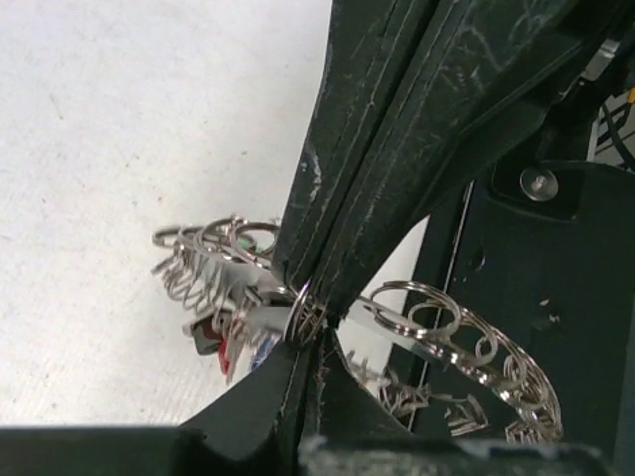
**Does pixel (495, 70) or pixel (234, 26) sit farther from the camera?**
Probably pixel (234, 26).

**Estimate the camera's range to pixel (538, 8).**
The depth is 8.6 centimeters.

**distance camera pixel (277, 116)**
Maybe 42.5 centimeters.

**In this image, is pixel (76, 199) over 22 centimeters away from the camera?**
Yep.

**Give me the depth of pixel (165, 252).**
It's 37.6 centimeters away.

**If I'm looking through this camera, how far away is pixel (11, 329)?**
I'd say 35.0 centimeters.

